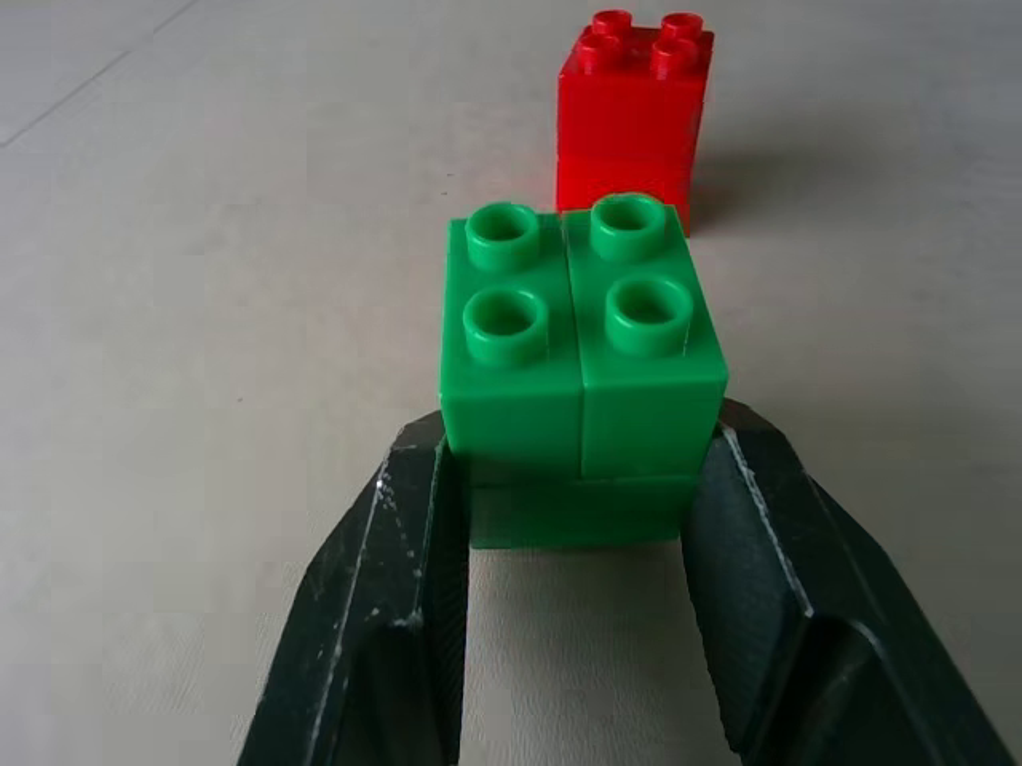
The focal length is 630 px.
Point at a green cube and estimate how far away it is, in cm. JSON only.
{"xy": [655, 371], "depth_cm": 7.0}
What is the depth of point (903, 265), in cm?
14.1
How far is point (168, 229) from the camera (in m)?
0.17
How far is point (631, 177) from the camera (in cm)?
14.8
